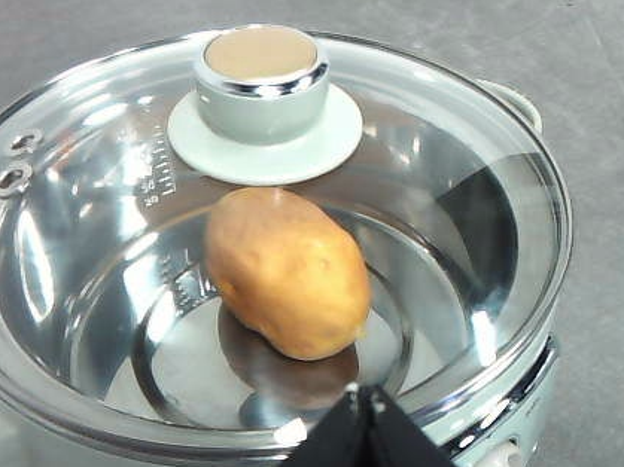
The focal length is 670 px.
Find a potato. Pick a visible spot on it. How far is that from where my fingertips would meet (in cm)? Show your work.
Where the fingertips would meet: at (365, 408), depth ≈ 13.3 cm
Potato: at (286, 269), depth ≈ 28.6 cm
Ahead = object depth - fingertip depth = 28.6 - 13.3 = 15.3 cm
Right of the fingertips ≈ -3.3 cm
Down from the fingertips ≈ -2.8 cm
Straight-line distance = sqrt(ahead^2 + right^2 + down^2) = sqrt(15.3^2 + (-3.3)^2 + (-2.8)^2) = 15.9 cm
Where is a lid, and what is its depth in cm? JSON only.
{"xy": [75, 289], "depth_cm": 29.9}
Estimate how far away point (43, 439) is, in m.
0.20
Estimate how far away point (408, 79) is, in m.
0.33
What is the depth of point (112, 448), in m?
0.19
